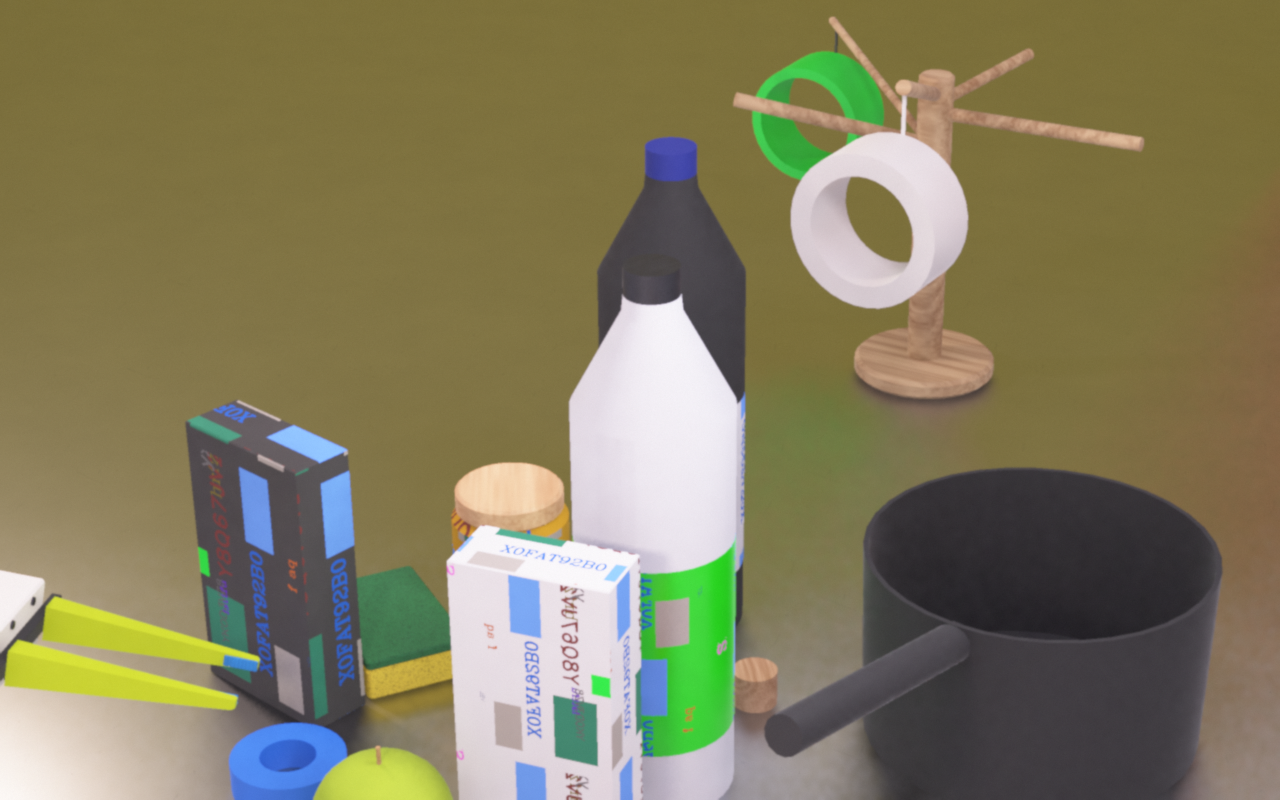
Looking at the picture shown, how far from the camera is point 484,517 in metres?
1.448

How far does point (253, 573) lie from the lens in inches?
55.15

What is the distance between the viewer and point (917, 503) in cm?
143.5

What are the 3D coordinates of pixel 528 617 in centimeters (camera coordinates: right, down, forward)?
(-5.6, 10.9, 121.7)

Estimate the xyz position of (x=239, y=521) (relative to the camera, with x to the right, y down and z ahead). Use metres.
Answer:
(-0.230, 0.070, 1.392)

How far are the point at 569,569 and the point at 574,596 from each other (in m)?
0.017

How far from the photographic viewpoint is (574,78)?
2.480m

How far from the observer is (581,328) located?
192.2cm

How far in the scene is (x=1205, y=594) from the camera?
138.0 centimetres

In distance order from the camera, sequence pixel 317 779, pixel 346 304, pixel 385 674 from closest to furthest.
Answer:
pixel 317 779
pixel 385 674
pixel 346 304

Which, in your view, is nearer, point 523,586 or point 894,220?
point 523,586

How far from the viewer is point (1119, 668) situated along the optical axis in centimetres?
128.7

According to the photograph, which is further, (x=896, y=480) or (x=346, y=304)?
(x=346, y=304)

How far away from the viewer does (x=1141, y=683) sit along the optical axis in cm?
129.8

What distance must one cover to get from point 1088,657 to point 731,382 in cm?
27.9

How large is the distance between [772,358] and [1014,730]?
0.609 meters

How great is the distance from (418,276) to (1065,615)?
2.410 ft
